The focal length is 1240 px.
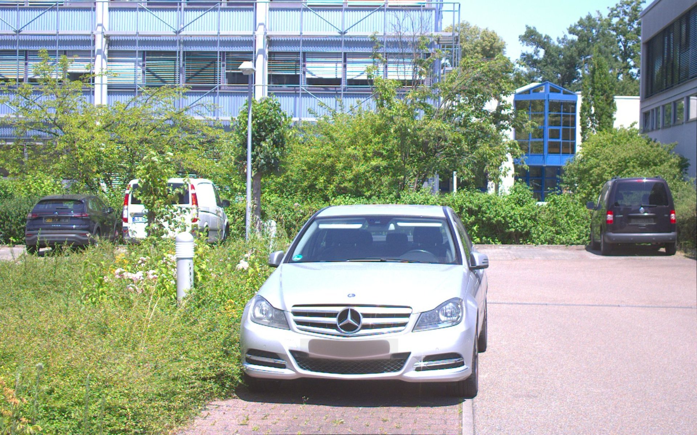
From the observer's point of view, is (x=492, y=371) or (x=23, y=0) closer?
(x=492, y=371)

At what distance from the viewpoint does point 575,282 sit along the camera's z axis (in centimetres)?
2244

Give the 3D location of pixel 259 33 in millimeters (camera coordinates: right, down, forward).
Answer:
(-3142, -6468, 44929)

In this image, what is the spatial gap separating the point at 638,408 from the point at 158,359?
351 cm

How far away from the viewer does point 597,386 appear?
10166mm

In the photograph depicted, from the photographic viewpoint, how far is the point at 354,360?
8.83m

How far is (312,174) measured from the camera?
1390 inches

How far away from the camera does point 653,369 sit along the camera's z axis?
11223 millimetres

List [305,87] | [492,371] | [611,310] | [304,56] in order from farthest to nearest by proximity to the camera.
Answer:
[304,56] > [305,87] > [611,310] > [492,371]

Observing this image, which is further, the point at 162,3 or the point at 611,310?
the point at 162,3

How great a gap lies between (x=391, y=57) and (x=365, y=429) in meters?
28.9

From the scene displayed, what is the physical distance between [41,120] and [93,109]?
11.2 feet

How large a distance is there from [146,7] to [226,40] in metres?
3.27

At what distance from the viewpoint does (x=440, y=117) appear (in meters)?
37.7

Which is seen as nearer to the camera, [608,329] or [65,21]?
[608,329]

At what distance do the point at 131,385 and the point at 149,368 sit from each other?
77 centimetres

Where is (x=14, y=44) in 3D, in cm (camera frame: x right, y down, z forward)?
(-1246, -632, 4678)

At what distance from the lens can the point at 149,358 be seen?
808 centimetres

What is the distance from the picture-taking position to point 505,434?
26.4 ft

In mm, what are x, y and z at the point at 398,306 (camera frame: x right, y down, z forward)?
(372, 661, 8863)

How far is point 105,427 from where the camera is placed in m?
6.70

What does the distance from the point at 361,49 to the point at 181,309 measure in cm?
3546

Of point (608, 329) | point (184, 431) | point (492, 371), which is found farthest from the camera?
point (608, 329)
